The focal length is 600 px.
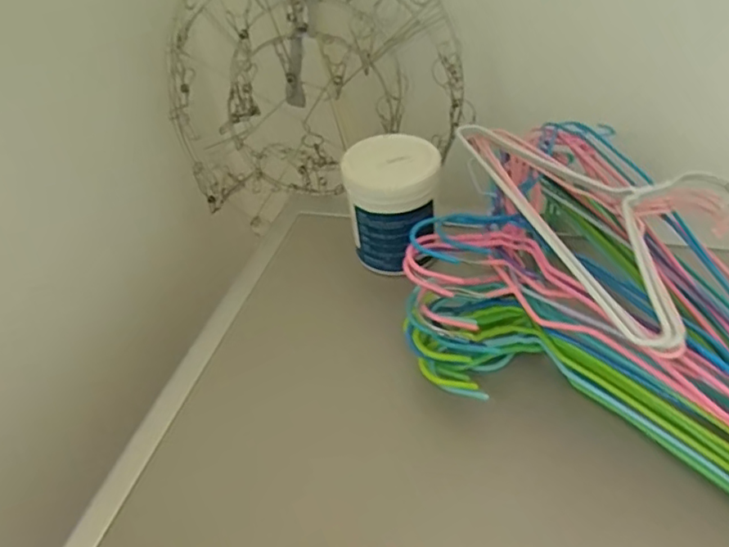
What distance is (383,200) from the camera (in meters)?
0.564

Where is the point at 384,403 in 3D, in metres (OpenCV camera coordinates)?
(0.020, 0.134, 0.618)

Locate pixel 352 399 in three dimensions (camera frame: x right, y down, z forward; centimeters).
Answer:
(-1.3, 13.0, 62.0)

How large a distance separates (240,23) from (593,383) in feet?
1.745

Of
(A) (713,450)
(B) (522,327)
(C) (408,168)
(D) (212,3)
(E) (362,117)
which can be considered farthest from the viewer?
(E) (362,117)

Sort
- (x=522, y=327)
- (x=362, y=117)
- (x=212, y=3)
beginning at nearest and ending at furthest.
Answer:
(x=522, y=327) < (x=212, y=3) < (x=362, y=117)

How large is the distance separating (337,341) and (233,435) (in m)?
0.140

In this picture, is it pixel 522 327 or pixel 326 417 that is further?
pixel 326 417

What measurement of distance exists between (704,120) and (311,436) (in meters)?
0.708

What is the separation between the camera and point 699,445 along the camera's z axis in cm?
43.1

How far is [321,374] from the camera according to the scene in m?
0.621

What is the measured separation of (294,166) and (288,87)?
0.098 m

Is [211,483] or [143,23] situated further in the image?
[143,23]

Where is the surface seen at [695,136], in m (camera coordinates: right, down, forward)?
(0.482, -0.199, 0.859)

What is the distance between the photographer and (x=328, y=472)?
0.605m

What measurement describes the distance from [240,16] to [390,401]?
17.86 inches

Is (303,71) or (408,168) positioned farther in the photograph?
(303,71)

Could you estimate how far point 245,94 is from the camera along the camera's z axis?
2.451ft

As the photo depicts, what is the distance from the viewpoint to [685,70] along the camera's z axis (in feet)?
2.747

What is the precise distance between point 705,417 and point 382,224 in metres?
0.311

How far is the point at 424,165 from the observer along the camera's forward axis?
56.9 cm

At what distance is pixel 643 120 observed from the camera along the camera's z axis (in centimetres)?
88.2

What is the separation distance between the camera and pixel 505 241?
1.596ft
